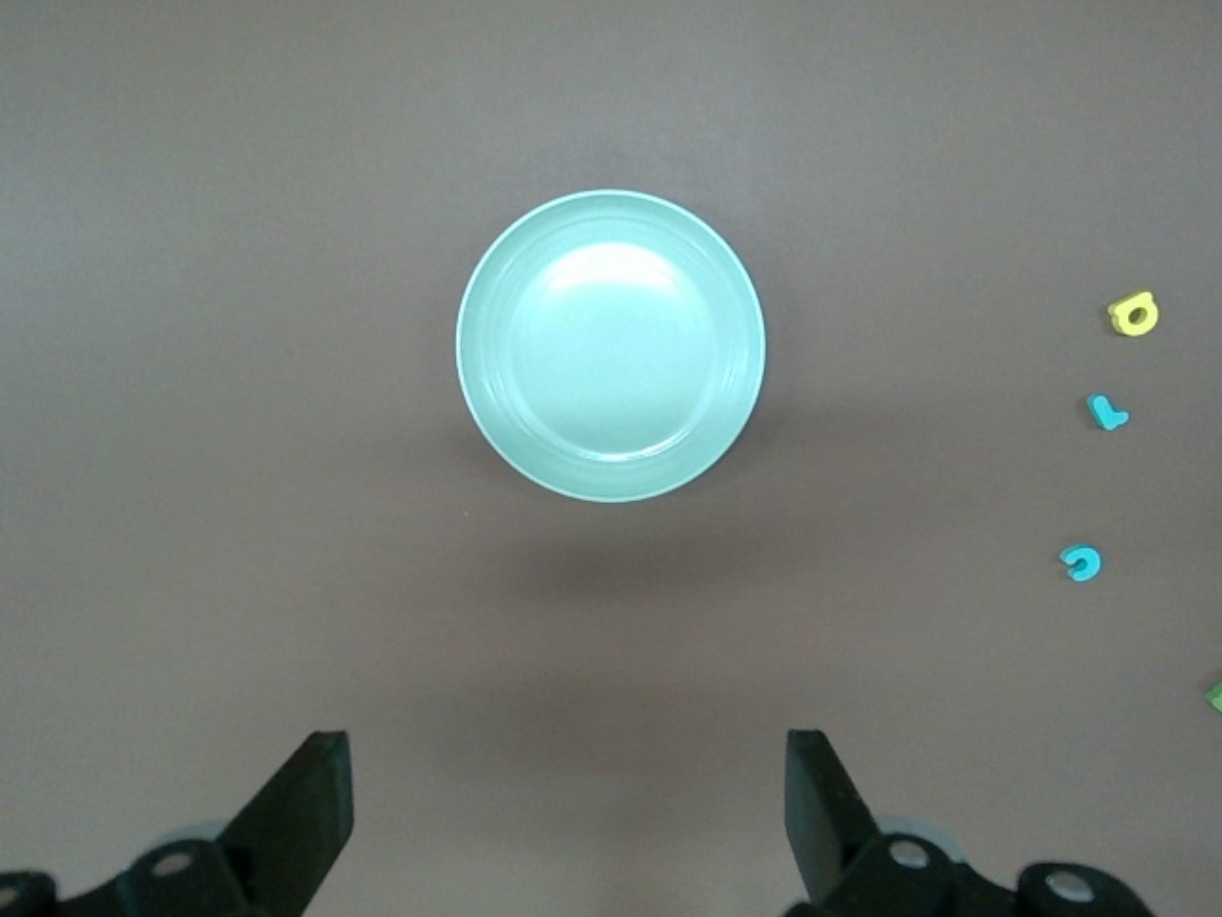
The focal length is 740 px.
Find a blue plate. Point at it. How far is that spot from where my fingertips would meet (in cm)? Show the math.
Where the fingertips would meet: pixel (570, 746), depth ≈ 16.4 cm
Blue plate: pixel (613, 323), depth ≈ 48.6 cm
Ahead = object depth - fingertip depth = 48.6 - 16.4 = 32.2 cm
Right of the fingertips ≈ 0.8 cm
Down from the fingertips ≈ -15.6 cm
Distance = sqrt(ahead^2 + right^2 + down^2) = sqrt(32.2^2 + 0.8^2 + (-15.6)^2) = 35.8 cm
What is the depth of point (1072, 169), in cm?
45.7
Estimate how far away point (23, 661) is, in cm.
57.2
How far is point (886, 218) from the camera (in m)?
0.469
